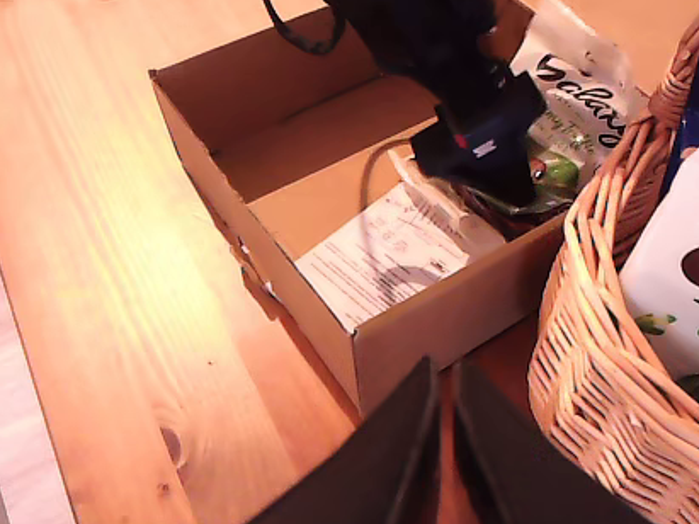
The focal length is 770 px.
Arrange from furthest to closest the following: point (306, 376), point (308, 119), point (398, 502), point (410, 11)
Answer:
1. point (308, 119)
2. point (306, 376)
3. point (410, 11)
4. point (398, 502)

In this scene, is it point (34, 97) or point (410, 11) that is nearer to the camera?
point (410, 11)

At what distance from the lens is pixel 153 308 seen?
0.395 m

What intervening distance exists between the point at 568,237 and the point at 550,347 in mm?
44

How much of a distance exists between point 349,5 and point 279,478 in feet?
0.647

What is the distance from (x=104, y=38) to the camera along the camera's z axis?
0.532m

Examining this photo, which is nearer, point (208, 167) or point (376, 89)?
point (208, 167)

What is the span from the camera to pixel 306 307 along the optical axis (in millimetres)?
338

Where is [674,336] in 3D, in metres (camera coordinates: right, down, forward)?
(0.102, 0.024, 0.236)

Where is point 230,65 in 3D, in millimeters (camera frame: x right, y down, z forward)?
(-63, -105, 416)

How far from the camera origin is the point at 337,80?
47.1 cm

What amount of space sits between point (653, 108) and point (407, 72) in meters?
0.101

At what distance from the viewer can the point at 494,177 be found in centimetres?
34.8

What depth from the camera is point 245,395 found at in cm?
36.2

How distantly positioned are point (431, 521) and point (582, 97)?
312mm

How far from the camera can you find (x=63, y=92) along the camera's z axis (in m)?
0.500

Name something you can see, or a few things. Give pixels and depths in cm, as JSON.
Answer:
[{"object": "woven basket", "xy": [626, 375], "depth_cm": 22.7}]

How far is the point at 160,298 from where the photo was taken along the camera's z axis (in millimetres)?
398
